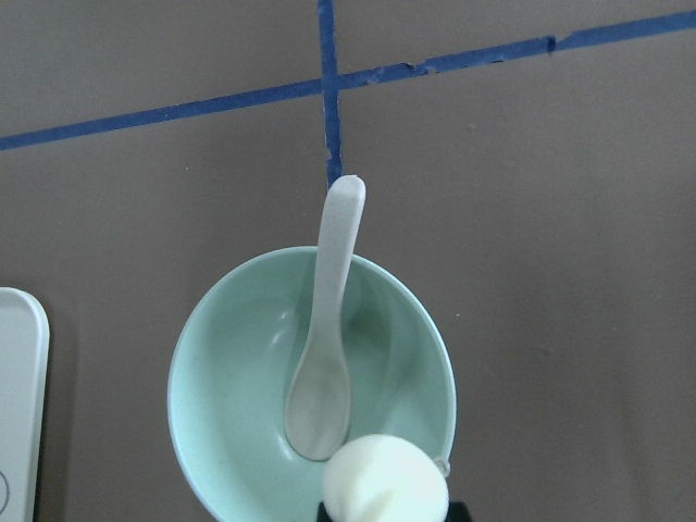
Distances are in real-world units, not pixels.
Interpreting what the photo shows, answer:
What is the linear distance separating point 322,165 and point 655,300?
191 millimetres

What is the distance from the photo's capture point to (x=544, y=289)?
10.22 inches

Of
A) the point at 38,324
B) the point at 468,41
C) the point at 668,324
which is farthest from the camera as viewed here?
the point at 38,324

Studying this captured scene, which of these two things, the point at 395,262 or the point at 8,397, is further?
the point at 8,397

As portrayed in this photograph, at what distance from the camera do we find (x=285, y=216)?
303mm

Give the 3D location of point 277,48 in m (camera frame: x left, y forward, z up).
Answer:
(0.046, 0.320, 0.134)

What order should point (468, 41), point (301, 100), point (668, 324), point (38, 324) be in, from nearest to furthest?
point (668, 324)
point (468, 41)
point (301, 100)
point (38, 324)

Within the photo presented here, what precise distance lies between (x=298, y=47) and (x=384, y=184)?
107 millimetres

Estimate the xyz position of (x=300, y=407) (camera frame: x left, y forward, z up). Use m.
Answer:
(0.027, 0.274, -0.081)

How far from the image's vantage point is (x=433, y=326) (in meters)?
0.22

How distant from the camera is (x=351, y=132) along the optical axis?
0.981 ft

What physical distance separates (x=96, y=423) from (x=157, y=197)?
149 millimetres

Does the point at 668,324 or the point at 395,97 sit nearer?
the point at 668,324

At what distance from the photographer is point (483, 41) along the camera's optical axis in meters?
0.29

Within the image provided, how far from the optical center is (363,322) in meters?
0.26

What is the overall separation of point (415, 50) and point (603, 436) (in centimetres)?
23.1

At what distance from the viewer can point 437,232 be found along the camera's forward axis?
0.28 m

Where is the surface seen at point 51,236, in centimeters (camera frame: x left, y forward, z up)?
(20.5, 34.6, 1.6)

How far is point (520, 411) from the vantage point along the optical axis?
0.836 feet

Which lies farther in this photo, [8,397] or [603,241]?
[8,397]

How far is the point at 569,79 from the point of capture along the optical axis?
271 mm

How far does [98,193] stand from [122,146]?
1.40 inches

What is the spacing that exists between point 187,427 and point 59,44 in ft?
0.99
